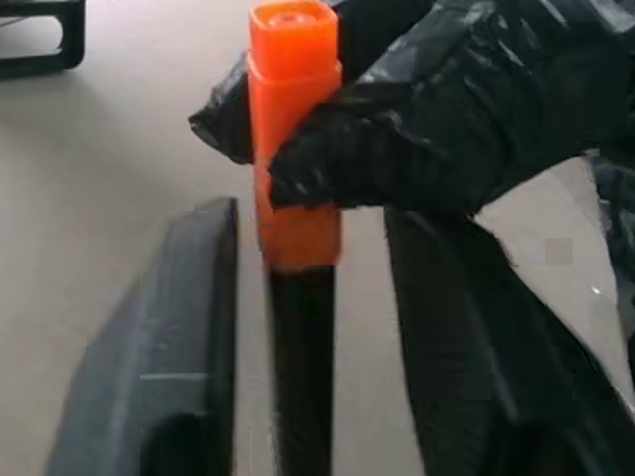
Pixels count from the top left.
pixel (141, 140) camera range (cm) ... 32.0
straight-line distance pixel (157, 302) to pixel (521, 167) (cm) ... 4.5
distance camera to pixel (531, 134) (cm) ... 8.1
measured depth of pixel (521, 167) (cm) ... 8.2
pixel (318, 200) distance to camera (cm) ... 7.4
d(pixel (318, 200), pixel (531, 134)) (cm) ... 2.7
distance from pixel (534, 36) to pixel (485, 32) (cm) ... 0.7
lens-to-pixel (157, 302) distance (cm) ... 7.3
